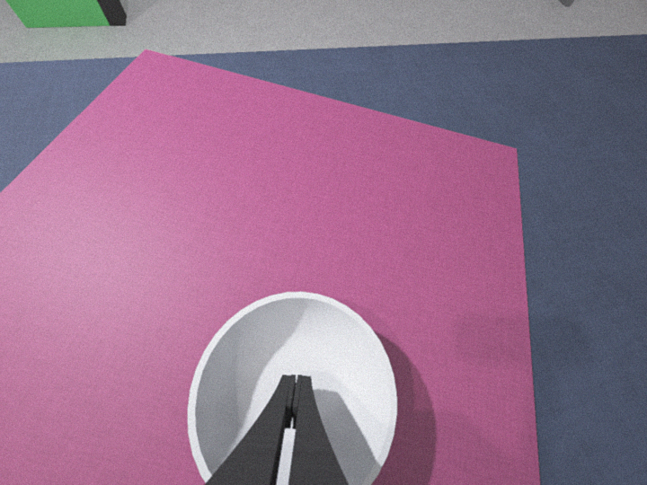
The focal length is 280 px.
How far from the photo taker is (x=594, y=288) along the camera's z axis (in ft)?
0.66

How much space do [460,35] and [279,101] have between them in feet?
5.83

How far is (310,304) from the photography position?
0.15 metres

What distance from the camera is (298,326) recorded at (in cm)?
15.9

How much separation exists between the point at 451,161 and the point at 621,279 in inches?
5.87

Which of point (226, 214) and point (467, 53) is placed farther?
point (467, 53)

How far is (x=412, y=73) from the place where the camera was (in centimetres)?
29.3

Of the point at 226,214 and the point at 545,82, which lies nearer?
the point at 226,214

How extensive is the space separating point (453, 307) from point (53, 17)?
1866mm

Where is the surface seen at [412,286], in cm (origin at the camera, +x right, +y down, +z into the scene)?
(5.9, 2.9, 18.6)

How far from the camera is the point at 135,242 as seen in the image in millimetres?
181

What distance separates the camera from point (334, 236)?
0.646ft

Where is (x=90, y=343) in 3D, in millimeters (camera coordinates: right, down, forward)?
(-127, 55, 153)

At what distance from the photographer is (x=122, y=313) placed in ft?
0.53

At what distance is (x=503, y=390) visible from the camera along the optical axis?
163 millimetres

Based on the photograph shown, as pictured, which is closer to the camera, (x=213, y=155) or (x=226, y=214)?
(x=226, y=214)

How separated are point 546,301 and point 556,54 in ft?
1.08
